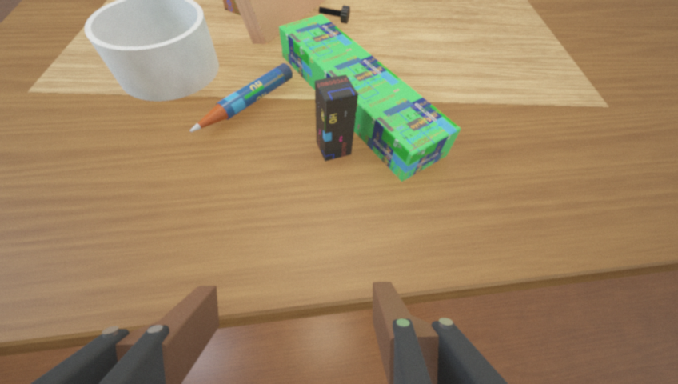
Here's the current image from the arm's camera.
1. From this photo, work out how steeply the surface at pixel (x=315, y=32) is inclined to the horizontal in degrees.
around 0 degrees
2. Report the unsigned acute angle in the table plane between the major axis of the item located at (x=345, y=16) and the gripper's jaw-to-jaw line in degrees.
around 17 degrees
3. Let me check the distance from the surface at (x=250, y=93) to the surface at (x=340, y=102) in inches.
around 4.3 inches
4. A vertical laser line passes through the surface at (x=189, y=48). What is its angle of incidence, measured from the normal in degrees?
around 90 degrees
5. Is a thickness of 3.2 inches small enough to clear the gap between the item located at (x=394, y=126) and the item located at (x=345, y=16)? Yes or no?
no
